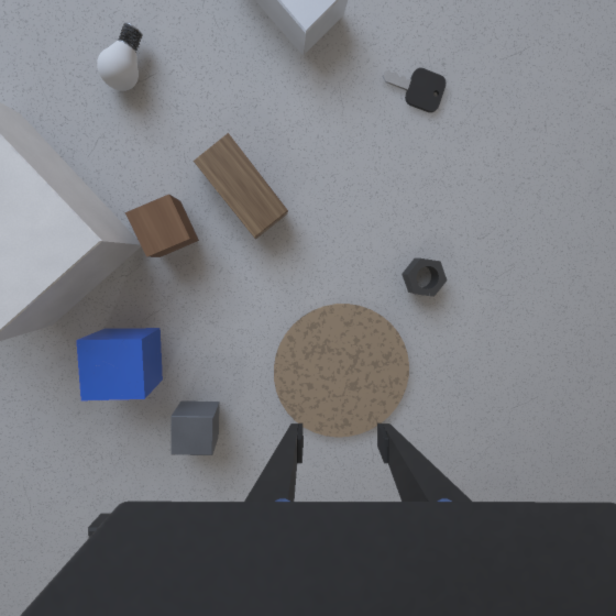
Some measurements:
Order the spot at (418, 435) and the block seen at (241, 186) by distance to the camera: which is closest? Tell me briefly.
Looks like the block seen at (241, 186).
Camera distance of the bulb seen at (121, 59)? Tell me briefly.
23.1 cm, roughly.
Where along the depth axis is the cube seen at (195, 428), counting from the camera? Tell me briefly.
It's about 25.8 cm away.
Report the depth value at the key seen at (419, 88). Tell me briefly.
26.6 cm, roughly.
